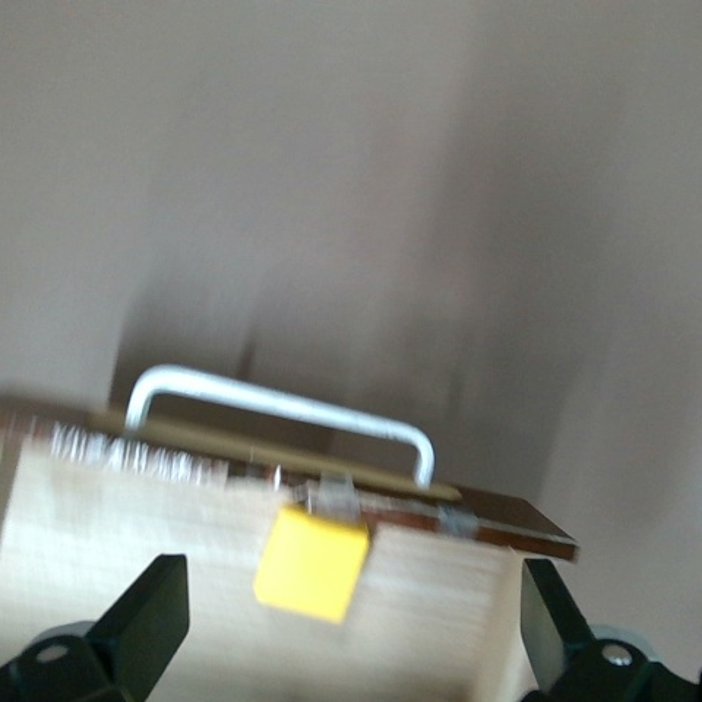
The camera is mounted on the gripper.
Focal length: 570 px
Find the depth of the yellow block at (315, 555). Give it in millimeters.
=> 301 millimeters
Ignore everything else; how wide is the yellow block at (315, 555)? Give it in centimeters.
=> 5.2 centimeters
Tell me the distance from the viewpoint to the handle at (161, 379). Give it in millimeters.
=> 316 millimeters
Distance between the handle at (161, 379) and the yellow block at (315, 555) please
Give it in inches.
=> 5.1 inches
